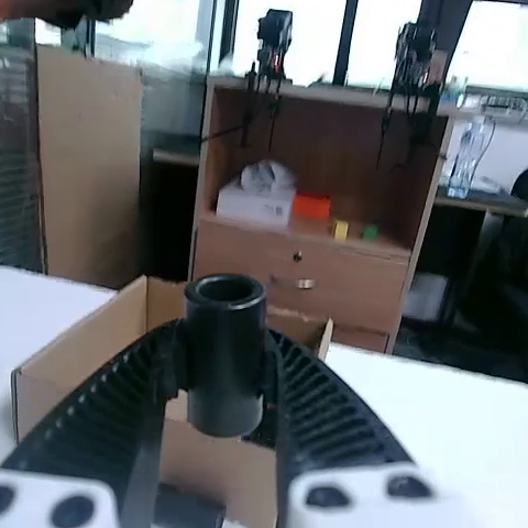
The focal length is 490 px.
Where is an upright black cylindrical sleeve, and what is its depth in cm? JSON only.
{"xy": [224, 307], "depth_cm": 12.1}
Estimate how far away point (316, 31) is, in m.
2.118
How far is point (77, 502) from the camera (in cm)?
7.4
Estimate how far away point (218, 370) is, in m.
0.128
